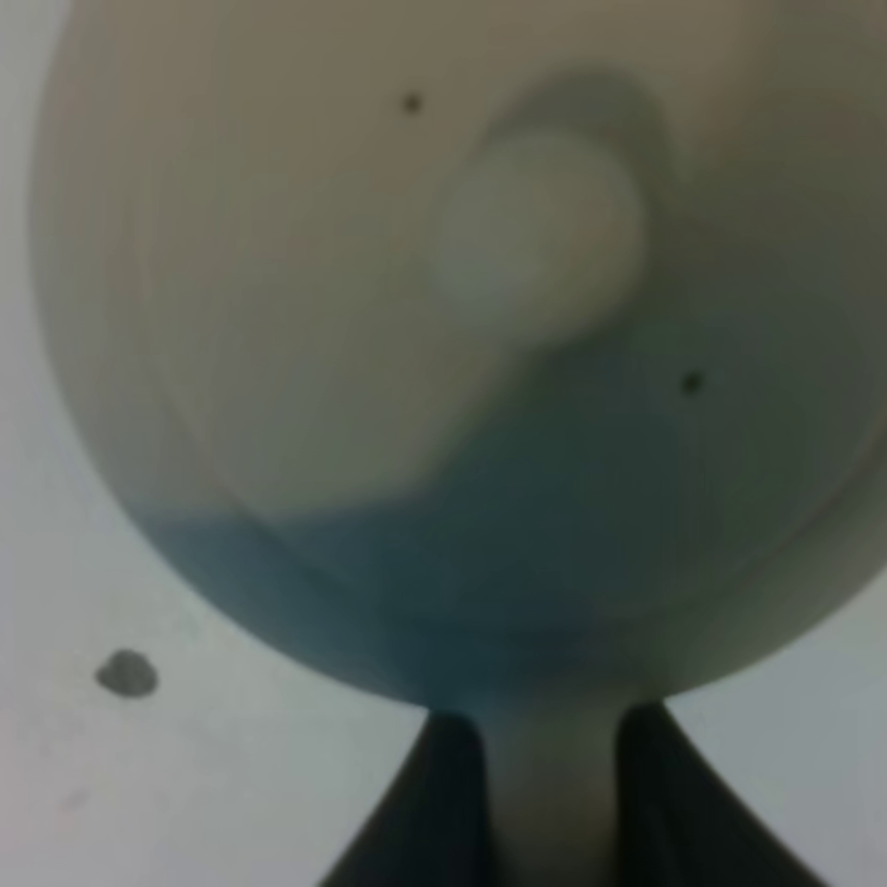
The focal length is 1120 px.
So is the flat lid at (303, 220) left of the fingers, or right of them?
left
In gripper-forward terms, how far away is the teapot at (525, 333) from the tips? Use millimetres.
39
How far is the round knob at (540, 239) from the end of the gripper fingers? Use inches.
2
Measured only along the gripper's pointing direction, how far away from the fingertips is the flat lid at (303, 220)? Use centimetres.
4
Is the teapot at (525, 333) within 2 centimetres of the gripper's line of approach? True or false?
false
